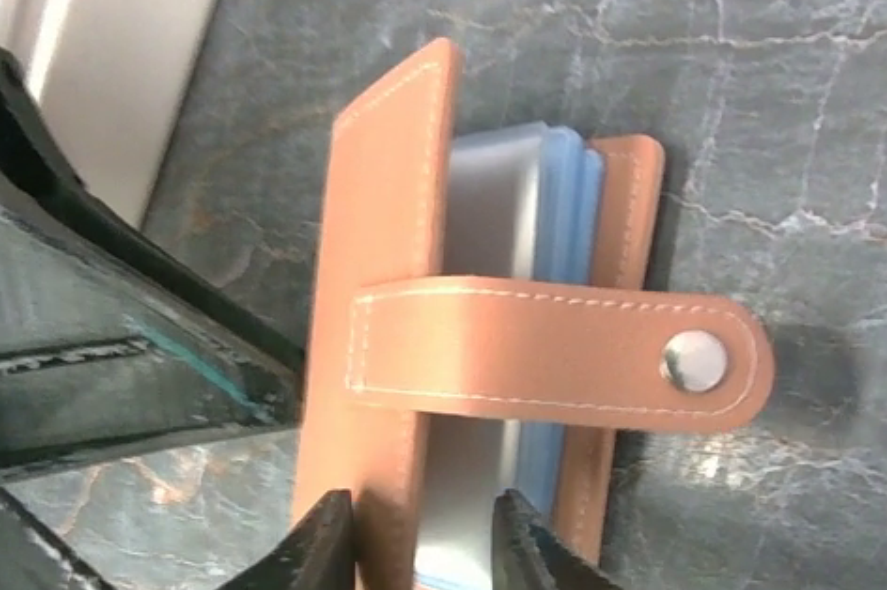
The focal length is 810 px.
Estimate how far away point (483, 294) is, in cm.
11.7
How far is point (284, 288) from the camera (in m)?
0.232
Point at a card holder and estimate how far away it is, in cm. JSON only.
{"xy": [478, 346], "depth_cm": 11.8}
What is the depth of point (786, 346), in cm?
14.2
